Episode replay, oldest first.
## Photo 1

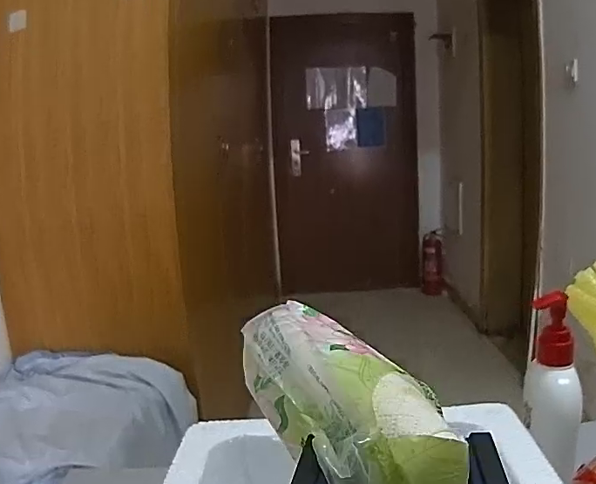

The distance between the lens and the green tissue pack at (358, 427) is 0.1 m.
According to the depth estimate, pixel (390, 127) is 3.8 m from the camera.
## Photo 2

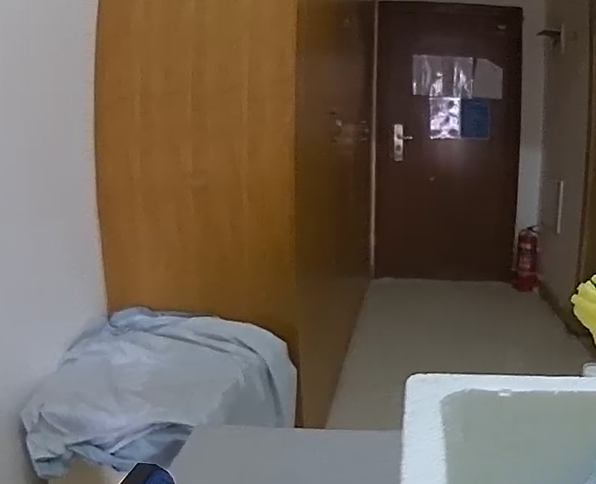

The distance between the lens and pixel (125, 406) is 1.1 m.
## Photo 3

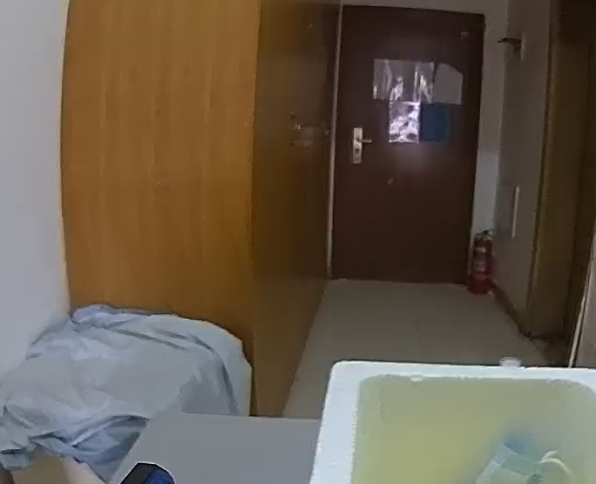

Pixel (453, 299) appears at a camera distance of 3.5 m.
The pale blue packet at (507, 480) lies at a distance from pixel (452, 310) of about 3.1 m.
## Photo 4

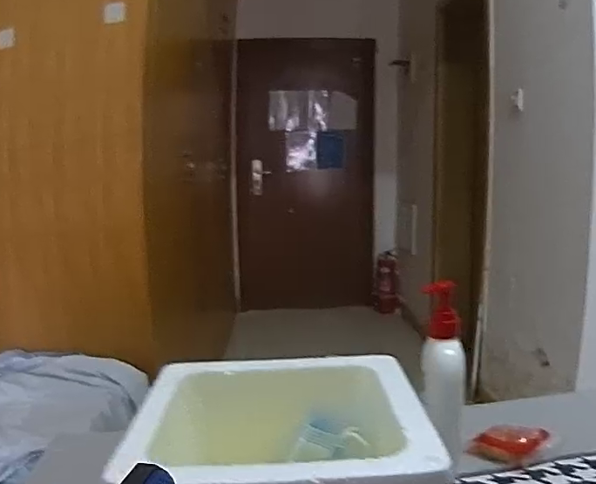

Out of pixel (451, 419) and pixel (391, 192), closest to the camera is pixel (451, 419).
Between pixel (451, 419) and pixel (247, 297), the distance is 3.6 m.
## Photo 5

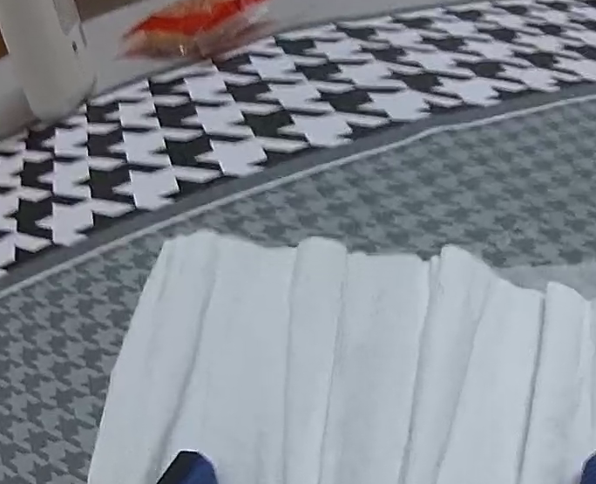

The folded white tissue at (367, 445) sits 0.1 m from the camera.
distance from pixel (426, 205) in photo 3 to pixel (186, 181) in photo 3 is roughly 2.7 m
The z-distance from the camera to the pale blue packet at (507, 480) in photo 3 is 0.3 m.
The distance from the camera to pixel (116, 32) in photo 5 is 0.3 m.
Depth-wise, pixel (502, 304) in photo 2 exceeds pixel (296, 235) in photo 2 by 1.8 m.
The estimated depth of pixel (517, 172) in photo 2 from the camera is 3.6 m.
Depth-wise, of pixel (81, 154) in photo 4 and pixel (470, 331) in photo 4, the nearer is pixel (81, 154) in photo 4.
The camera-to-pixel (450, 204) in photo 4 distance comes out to 2.9 m.
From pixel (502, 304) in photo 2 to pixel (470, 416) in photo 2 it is 3.2 m.
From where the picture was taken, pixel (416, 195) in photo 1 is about 3.8 m away.
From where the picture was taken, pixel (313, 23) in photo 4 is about 3.8 m away.
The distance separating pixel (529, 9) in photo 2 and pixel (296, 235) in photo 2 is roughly 3.0 m.
